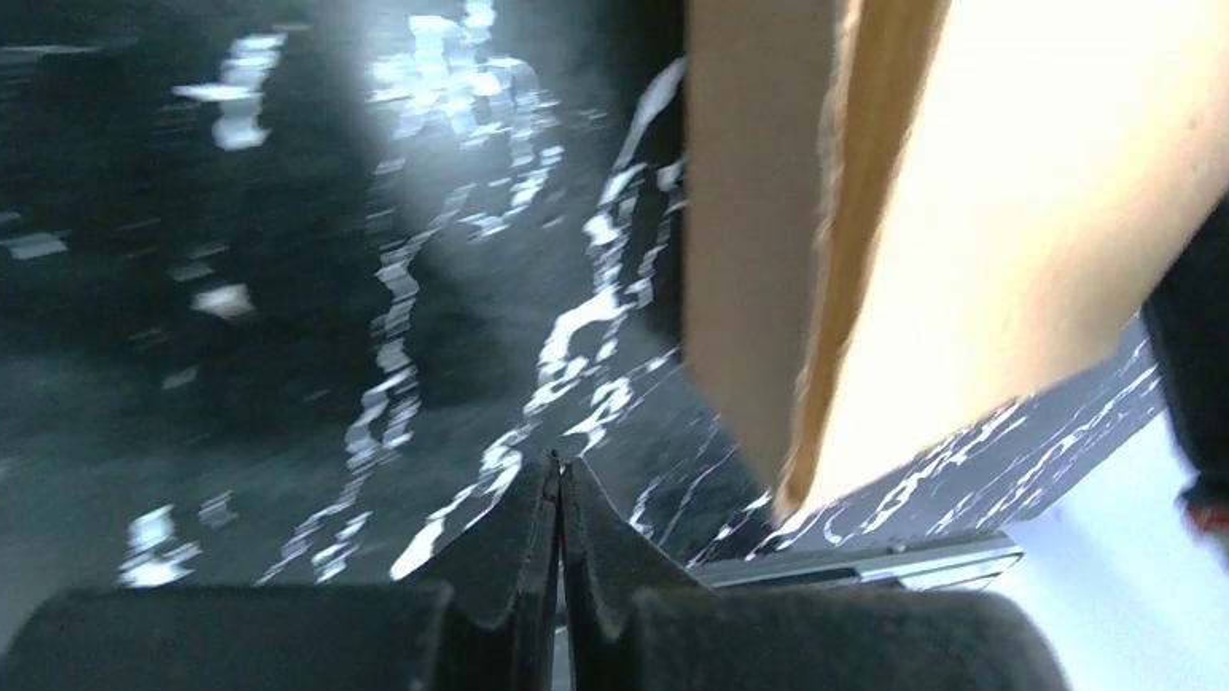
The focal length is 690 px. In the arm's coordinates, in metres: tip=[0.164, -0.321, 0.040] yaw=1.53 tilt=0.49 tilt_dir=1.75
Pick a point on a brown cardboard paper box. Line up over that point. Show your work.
Brown cardboard paper box: at (967, 160)
Spot straight below the gripper: (514, 403)
Gap right in the image: about 0.050 m
Gap up in the image: about 0.074 m
Image right, in the arm's axes = (cos(yaw), sin(yaw)) = (cos(1.53), sin(1.53)) = (0.041, 0.999)
Image up, in the arm's axes = (-sin(yaw), cos(yaw)) = (-0.999, 0.041)
Move = gap right * image right + gap up * image up = 0.050 * (0.041, 0.999) + 0.074 * (-0.999, 0.041) = (-0.072, 0.053) m
Target = tip + move = (0.164, -0.321) + (-0.072, 0.053) = (0.092, -0.268) m
Distance to move = sqrt((-0.072)^2 + 0.053^2) = 0.089 m
Lined up to begin with (within 0.02 m)? 0.089 >= 0.02, so no
